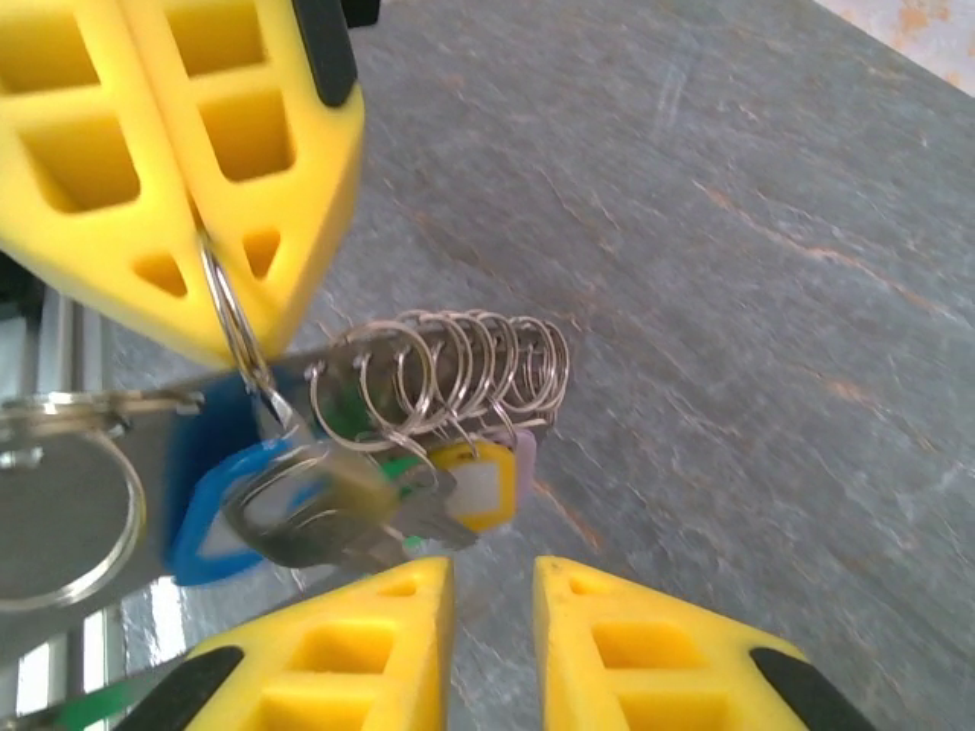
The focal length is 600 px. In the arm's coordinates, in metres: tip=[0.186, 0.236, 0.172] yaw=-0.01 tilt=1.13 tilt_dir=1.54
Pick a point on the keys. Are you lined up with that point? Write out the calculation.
Keys: at (311, 510)
Going straight down, the gripper lands at: (474, 726)
Gap right in the picture ≈ -0.031 m
Gap up in the picture ≈ 0.012 m
Picture right, in the arm's axes = (cos(yaw), sin(yaw)) = (cos(-0.01), sin(-0.01)) = (1.000, -0.010)
Picture up, in the arm's axes = (-sin(yaw), cos(yaw)) = (0.010, 1.000)
Move = gap right · picture right + gap up · picture up = -0.031 · (1.000, -0.010) + 0.012 · (0.010, 1.000) = (-0.031, 0.012) m
New position = tip + move = (0.186, 0.236) + (-0.031, 0.012) = (0.155, 0.248) m
Distance to move = √((-0.031)² + 0.012²) = 0.033 m
Lined up (within 0.02 m)? 0.033 ≥ 0.02, so no
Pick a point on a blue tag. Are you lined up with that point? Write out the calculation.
Blue tag: at (197, 526)
Going straight down, the gripper lands at: (474, 726)
Gap right in the picture ≈ -0.046 m
Gap up in the picture ≈ 0.006 m
Picture right, in the arm's axes = (cos(yaw), sin(yaw)) = (cos(-0.01), sin(-0.01)) = (1.000, -0.010)
Picture up, in the arm's axes = (-sin(yaw), cos(yaw)) = (0.010, 1.000)
Move = gap right · picture right + gap up · picture up = -0.046 · (1.000, -0.010) + 0.006 · (0.010, 1.000) = (-0.046, 0.006) m
New position = tip + move = (0.186, 0.236) + (-0.046, 0.006) = (0.140, 0.242) m
Distance to move = √((-0.046)² + 0.006²) = 0.046 m
Lined up (within 0.02 m)? 0.046 ≥ 0.02, so no
